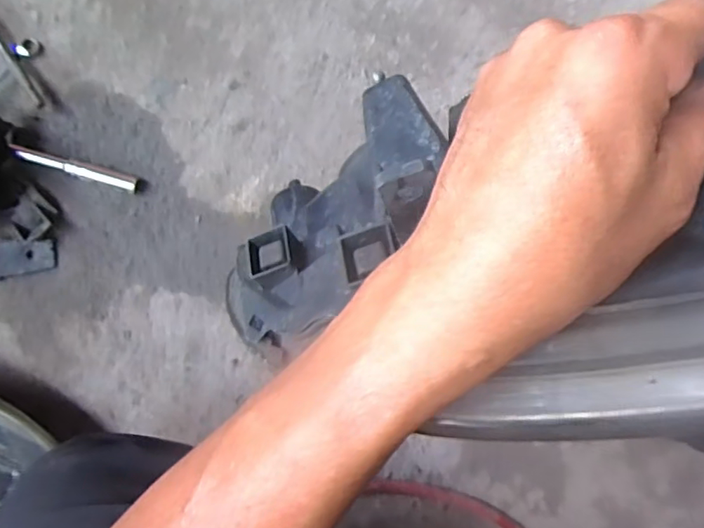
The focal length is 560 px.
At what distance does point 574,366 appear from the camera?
209mm

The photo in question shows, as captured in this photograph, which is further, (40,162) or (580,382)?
(40,162)

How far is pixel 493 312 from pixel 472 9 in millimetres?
508

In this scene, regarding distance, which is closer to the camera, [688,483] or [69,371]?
[69,371]

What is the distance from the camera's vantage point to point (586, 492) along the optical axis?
0.62 m

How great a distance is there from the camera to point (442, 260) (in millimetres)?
174

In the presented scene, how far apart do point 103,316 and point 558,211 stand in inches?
19.08

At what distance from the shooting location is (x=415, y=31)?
0.57m

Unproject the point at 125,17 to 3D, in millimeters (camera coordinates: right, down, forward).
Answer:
(-219, -238, 533)

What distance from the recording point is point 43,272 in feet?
1.73

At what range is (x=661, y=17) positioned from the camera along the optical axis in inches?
6.16

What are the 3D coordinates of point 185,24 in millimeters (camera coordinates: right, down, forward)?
(-163, -234, 541)

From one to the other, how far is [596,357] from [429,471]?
1.414 feet

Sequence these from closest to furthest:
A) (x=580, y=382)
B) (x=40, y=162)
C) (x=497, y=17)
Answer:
(x=580, y=382)
(x=40, y=162)
(x=497, y=17)

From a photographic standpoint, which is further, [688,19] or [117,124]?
[117,124]

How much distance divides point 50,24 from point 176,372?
35.5 centimetres

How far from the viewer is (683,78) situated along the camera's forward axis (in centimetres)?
16.0

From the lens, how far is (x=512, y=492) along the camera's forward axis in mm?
610

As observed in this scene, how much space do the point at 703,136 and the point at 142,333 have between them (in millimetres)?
493

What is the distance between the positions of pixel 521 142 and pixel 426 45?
0.45 m

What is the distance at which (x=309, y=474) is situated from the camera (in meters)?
0.18

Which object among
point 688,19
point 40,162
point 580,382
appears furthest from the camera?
point 40,162

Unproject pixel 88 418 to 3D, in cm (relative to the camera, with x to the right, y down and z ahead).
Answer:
(-25.2, 14.8, 54.1)
